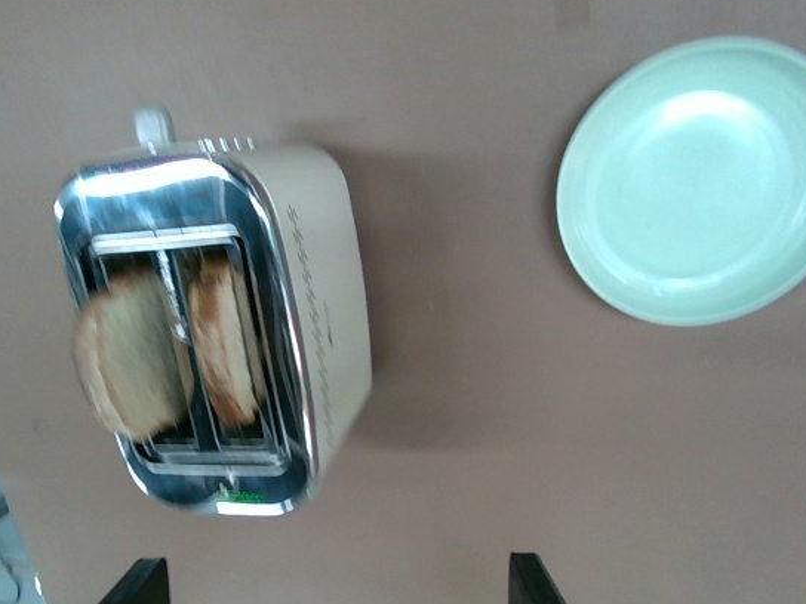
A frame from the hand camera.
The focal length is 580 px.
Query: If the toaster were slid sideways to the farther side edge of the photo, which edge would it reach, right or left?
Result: right
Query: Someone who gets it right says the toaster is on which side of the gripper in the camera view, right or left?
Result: left
